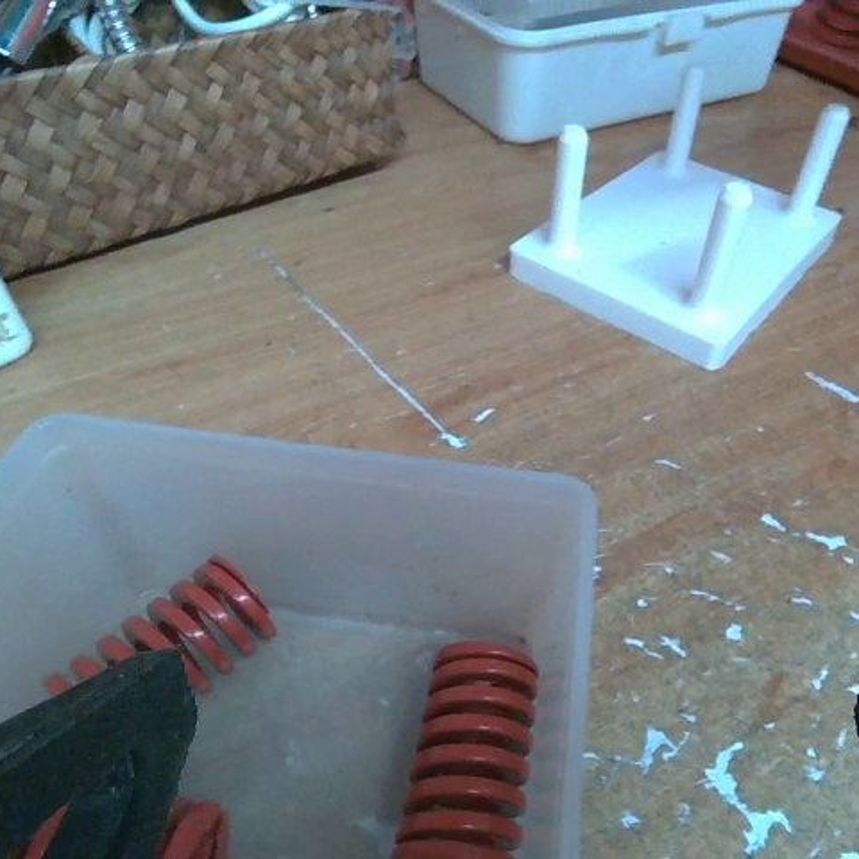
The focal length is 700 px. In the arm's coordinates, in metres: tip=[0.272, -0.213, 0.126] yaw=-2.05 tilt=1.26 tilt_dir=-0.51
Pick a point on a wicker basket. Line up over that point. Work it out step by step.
Wicker basket: pixel (86, 156)
Spot straight below the gripper: (505, 844)
Error right in the picture ≈ -0.197 m
Error up in the picture ≈ 0.271 m
Picture right, in the arm's axes = (cos(yaw), sin(yaw)) = (cos(-2.05), sin(-2.05)) = (-0.461, -0.887)
Picture up, in the arm's axes = (-sin(yaw), cos(yaw)) = (0.887, -0.461)
Move = error right × picture right + error up × picture up = -0.197 × (-0.461, -0.887) + 0.271 × (0.887, -0.461) = (0.331, 0.050) m
New position = tip + move = (0.272, -0.213) + (0.331, 0.050) = (0.603, -0.163) m
Length of the move = √(0.331² + 0.050²) = 0.335 m
Already lined up (within 0.02 m)? 0.335 ≥ 0.02, so no
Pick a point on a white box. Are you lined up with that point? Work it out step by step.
White box: pixel (525, 70)
Spot straight below the gripper: (505, 844)
Error right in the picture ≈ 0.005 m
Error up in the picture ≈ 0.417 m
Picture right, in the arm's axes = (cos(yaw), sin(yaw)) = (cos(-2.05), sin(-2.05)) = (-0.461, -0.887)
Picture up, in the arm's axes = (-sin(yaw), cos(yaw)) = (0.887, -0.461)
Move = error right × picture right + error up × picture up = 0.005 × (-0.461, -0.887) + 0.417 × (0.887, -0.461) = (0.368, -0.197) m
New position = tip + move = (0.272, -0.213) + (0.368, -0.197) = (0.640, -0.410) m
Length of the move = √(0.368² + (-0.197)²) = 0.417 m
Lined up (within 0.02 m)? 0.417 ≥ 0.02, so no
